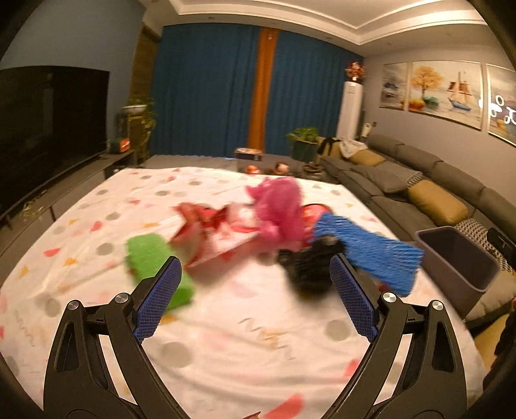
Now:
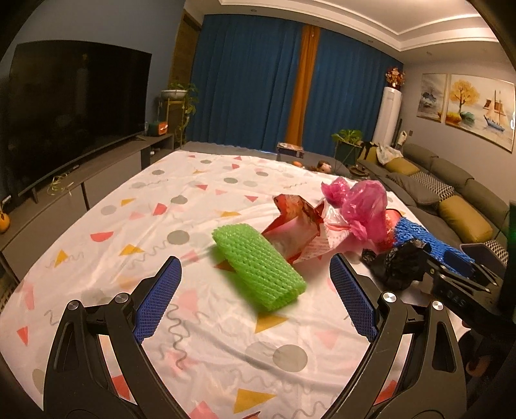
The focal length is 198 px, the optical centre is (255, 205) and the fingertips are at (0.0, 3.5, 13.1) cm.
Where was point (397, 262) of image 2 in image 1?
[307, 262]
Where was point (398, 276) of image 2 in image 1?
[310, 277]
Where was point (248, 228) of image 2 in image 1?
[158, 238]
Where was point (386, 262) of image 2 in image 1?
[295, 263]
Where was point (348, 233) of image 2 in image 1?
[255, 235]
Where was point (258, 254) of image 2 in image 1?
[156, 260]
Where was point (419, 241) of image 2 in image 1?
[330, 237]
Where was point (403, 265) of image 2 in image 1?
[314, 265]
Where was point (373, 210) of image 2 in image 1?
[287, 208]
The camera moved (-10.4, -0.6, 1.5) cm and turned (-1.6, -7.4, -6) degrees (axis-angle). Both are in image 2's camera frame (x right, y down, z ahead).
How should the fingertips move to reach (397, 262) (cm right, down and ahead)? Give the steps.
Match in image 1: (307, 262)
Lens distortion: too large to triangulate
Estimated depth ~ 20.4 cm
Right of the camera ~ 18.9 cm
Down from the camera ~ 7.5 cm
From the fingertips = (right, down, depth) - fingertips = (18.9, 7.5, 20.4) - (0.0, 3.5, 13.1) = (18.9, 4.0, 7.3) cm
Between the fingers? no
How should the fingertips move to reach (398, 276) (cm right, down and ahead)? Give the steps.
Match in image 1: (310, 277)
Lens distortion: too large to triangulate
Estimated depth ~ 19.8 cm
Right of the camera ~ 18.9 cm
Down from the camera ~ 9.4 cm
From the fingertips = (right, down, depth) - fingertips = (18.9, 9.4, 19.8) - (0.0, 3.5, 13.1) = (18.9, 5.9, 6.7) cm
Between the fingers? no
